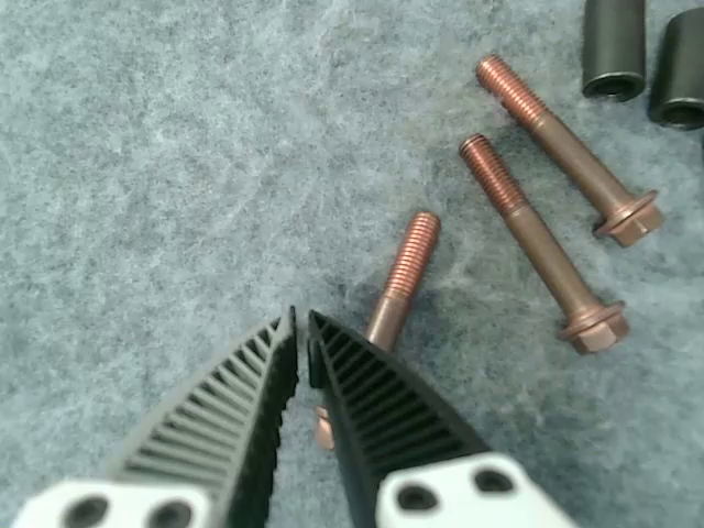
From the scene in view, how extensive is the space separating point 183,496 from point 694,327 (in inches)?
5.33

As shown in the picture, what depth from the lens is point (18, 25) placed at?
0.560 ft

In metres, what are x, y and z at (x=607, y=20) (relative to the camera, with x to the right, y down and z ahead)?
(0.077, -0.075, 0.149)

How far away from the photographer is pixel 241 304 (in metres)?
0.15

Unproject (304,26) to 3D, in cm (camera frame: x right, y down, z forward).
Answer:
(-1.5, -7.9, 16.2)

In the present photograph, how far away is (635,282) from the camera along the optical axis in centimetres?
14.1

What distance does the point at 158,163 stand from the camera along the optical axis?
6.24 inches

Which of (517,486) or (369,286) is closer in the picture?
(517,486)

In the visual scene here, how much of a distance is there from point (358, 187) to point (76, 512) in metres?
0.11

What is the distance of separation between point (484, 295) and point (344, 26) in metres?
0.10

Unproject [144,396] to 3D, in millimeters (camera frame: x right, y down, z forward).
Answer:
(-61, 37, 146)

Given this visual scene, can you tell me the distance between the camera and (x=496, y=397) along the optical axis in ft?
0.45

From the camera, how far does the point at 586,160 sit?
0.455 feet

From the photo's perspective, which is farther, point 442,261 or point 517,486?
point 442,261

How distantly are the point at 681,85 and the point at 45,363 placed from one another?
0.647 feet

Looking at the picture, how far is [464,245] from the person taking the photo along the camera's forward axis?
0.478 ft

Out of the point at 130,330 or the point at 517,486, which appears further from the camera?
the point at 130,330

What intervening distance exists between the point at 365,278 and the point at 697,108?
4.27 inches

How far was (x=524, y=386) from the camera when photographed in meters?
0.14

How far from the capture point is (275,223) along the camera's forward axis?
152 millimetres

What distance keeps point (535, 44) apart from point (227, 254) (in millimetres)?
116
